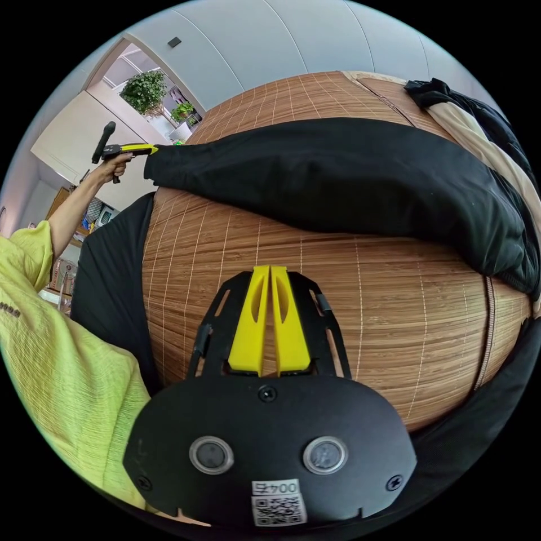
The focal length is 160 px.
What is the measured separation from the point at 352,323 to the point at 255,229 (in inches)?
7.13

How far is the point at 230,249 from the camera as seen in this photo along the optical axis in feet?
0.776

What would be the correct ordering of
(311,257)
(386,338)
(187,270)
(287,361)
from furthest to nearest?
(187,270) → (311,257) → (386,338) → (287,361)

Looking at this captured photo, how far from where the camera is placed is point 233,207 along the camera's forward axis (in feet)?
0.850

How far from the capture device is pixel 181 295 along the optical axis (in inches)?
10.07

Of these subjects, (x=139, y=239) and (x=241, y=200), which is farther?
(x=139, y=239)

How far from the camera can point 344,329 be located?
0.498ft

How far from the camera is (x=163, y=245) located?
1.051 feet

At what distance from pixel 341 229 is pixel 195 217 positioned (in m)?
0.281

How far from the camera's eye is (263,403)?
0.042 m

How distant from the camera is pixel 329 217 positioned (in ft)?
0.534

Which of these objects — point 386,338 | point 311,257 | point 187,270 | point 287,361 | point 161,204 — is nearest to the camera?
point 287,361

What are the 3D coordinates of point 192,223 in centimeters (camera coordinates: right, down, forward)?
(-16.7, -10.8, 29.4)

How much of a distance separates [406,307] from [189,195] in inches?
18.60

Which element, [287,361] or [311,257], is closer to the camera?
[287,361]

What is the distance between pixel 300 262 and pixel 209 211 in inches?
8.42

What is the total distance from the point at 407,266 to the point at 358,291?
0.228 feet

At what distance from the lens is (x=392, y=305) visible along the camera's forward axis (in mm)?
139

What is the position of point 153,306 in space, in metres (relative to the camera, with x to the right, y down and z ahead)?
(-0.269, 0.071, 0.289)

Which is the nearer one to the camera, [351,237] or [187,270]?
[351,237]

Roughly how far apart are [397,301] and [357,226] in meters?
0.094

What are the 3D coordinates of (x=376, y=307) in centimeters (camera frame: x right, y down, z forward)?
(11.2, 3.5, 14.5)

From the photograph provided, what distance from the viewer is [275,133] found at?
24.4 centimetres
